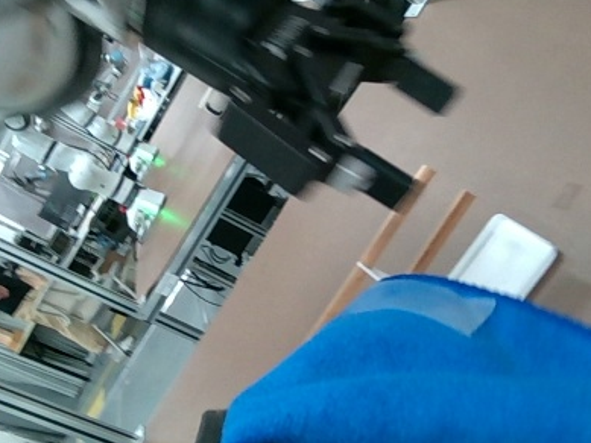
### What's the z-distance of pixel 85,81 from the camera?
31.7 centimeters

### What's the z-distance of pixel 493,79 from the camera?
81.7 centimeters

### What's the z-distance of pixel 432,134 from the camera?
88.2 centimeters

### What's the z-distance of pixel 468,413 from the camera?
13.1 centimeters

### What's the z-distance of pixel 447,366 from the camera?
14.0 centimeters

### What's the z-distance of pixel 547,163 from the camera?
64.8 centimeters

